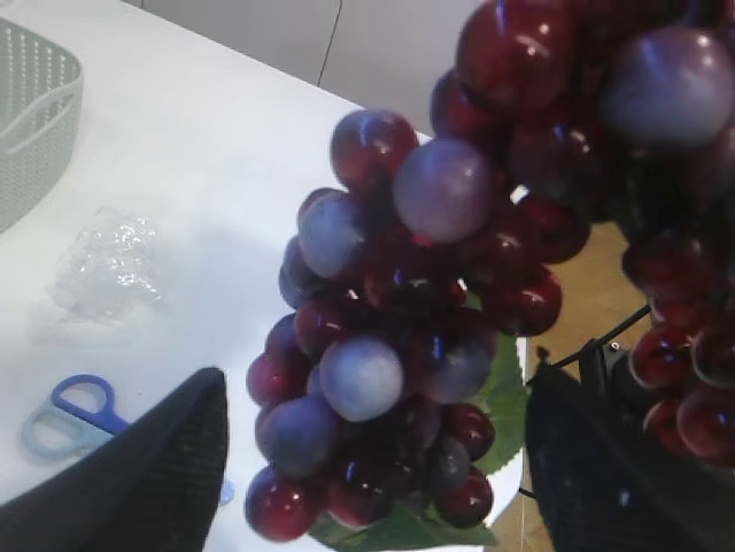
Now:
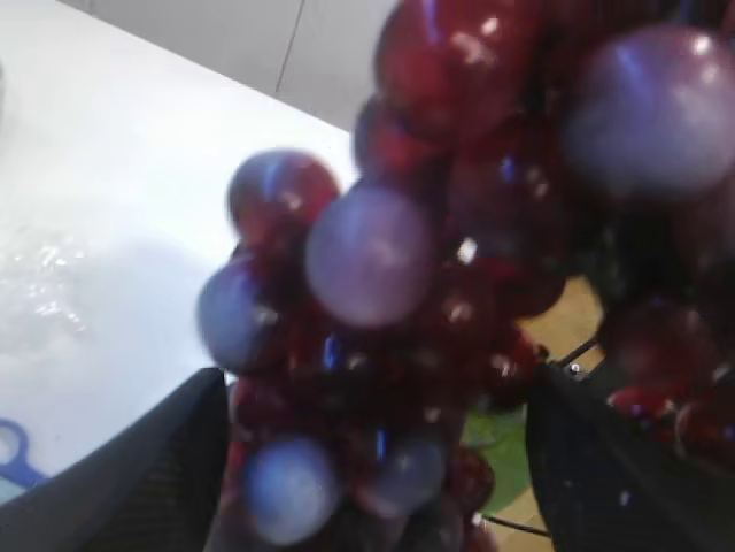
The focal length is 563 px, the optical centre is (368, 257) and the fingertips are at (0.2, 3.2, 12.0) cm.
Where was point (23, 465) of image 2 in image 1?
[111, 414]
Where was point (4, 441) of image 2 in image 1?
[92, 394]
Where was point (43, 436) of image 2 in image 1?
[126, 391]
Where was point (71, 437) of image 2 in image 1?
[150, 393]
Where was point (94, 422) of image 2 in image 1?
[170, 380]
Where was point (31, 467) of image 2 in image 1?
[117, 416]
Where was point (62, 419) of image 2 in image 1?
[142, 377]
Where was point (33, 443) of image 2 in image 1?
[118, 396]
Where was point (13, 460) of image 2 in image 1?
[101, 411]
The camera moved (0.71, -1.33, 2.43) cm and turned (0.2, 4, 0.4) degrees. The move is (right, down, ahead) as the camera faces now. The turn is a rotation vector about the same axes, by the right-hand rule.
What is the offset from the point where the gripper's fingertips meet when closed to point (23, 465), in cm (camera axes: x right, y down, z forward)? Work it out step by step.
Match in image 1: (111, 414)
Lens distortion: small
Without the rotation = (111, 414) rotated by (-0.2, -4, -0.4) degrees = (63, 424)
Disparity in y = 424 − 465 = -41 px
Pixels from centre = 424 − 257 = 167 px
Depth = (focal length × move down − pixels from centre × move ahead) ÷ disparity = (563 × (-1.33) − 167 × 2.43) ÷ (-41) = (-748.79 − 405.81) ÷ (-41) = -1154.6 ÷ (-41) = 28.2 cm
Right of the camera ≈ -17.0 cm
Down from the camera ≈ 10.3 cm
Offset = (right, down, depth) − fingertips = (-17.0, 10.3, 28.2) − (0.2, 3.2, 12.0) = (-17.2, 7.1, 16.2) cm
Is that point where the fingertips would close? no
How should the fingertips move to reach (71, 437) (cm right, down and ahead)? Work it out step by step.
Match in image 1: (150, 393)
Lens distortion: small
Without the rotation = (150, 393) rotated by (-0.2, -4, -0.4) degrees = (104, 401)
Disparity in y = 401 − 437 = -36 px
Pixels from centre = 401 − 257 = 144 px
Depth = (focal length × move down − pixels from centre × move ahead) ÷ disparity = (563 × (-1.33) − 144 × 2.43) ÷ (-36) = (-748.79 − 349.92) ÷ (-36) = -1098.71 ÷ (-36) = 30.5 cm
Right of the camera ≈ -15.8 cm
Down from the camera ≈ 9.7 cm
Offset = (right, down, depth) − fingertips = (-15.8, 9.7, 30.5) − (0.2, 3.2, 12.0) = (-16.0, 6.5, 18.5) cm
Is that point where the fingertips would close? no
